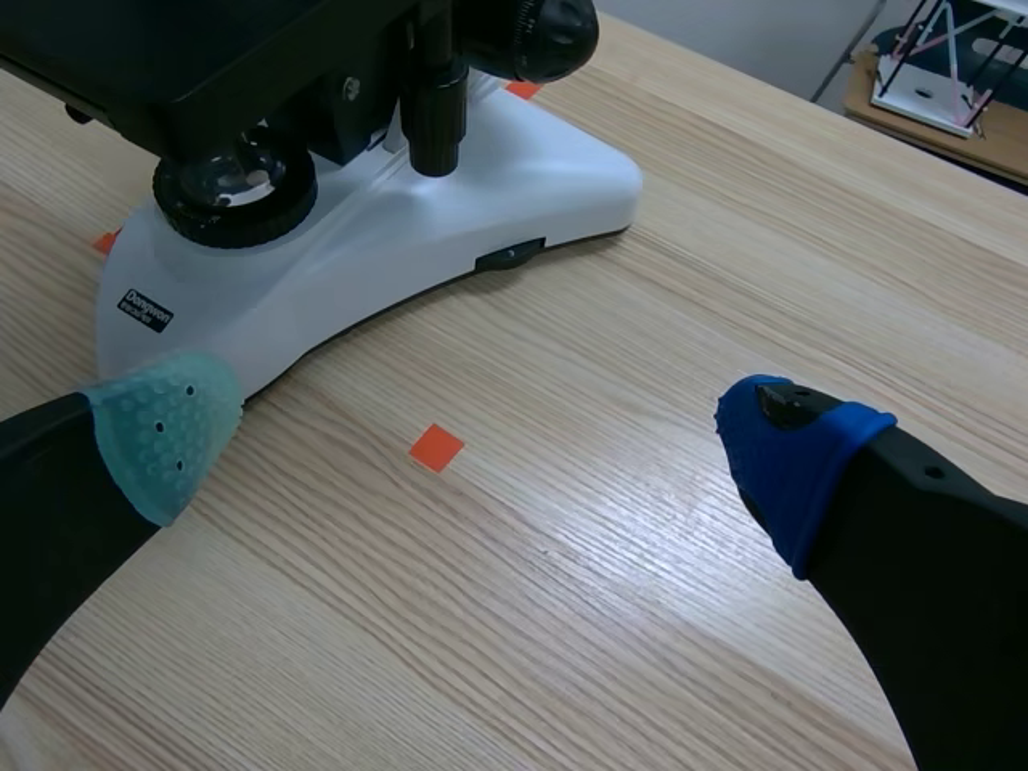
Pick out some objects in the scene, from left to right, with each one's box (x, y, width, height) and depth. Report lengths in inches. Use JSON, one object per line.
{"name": "black and white microscope", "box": [0, 0, 641, 397], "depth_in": 11.1}
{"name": "orange square sticker", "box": [410, 424, 54, 48], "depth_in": 11.8}
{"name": "orange square sticker", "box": [508, 82, 33, 18], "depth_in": 17.1}
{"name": "white metal frame", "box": [871, 0, 157, 138], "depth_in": 38.3}

